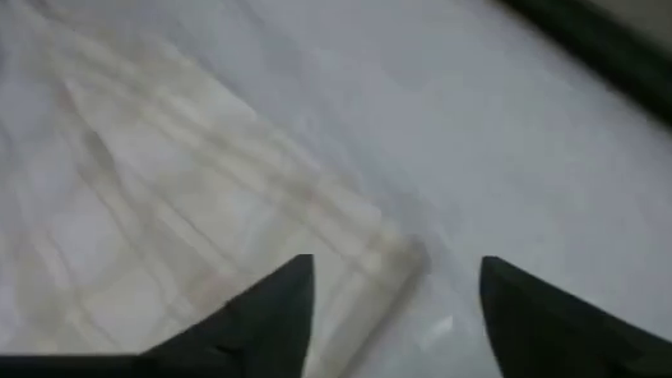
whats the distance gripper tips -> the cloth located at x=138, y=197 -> ~8.0 in
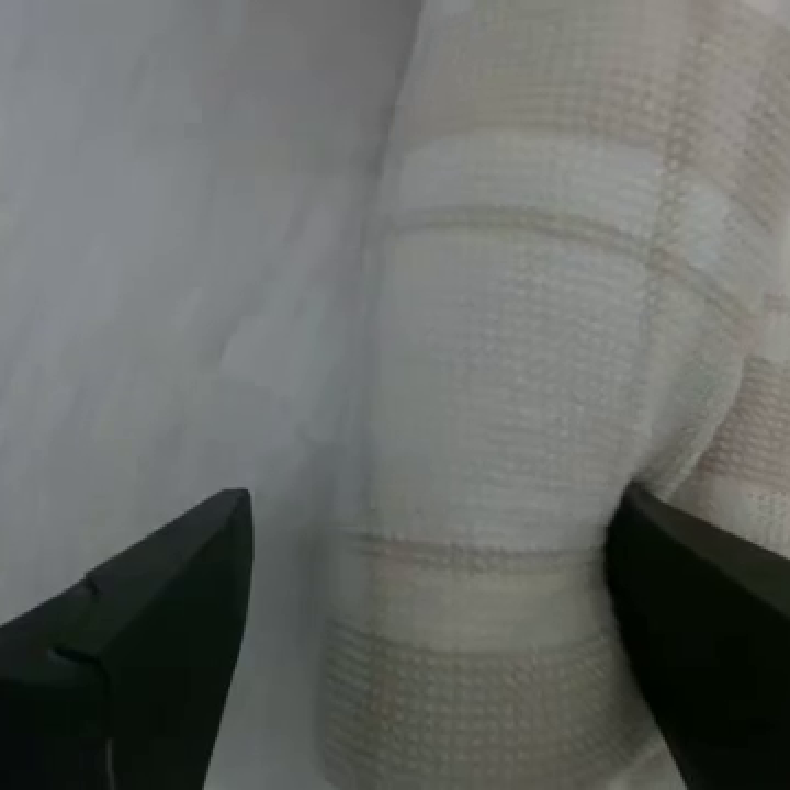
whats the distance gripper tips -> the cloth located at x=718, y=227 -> ~2.3 in
